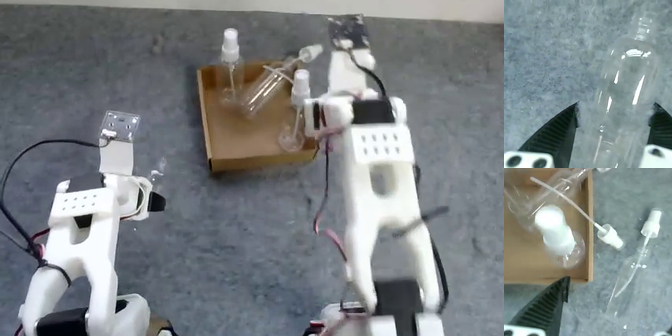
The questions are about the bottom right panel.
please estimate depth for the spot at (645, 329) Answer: 229 mm
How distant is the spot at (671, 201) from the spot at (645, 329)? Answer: 201 mm
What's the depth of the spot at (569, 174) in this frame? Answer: 215 mm
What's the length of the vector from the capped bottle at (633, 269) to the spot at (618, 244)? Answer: 46 mm
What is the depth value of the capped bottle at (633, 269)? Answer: 239 mm
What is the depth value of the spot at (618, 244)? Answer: 232 mm
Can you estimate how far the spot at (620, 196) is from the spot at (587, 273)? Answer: 134 mm
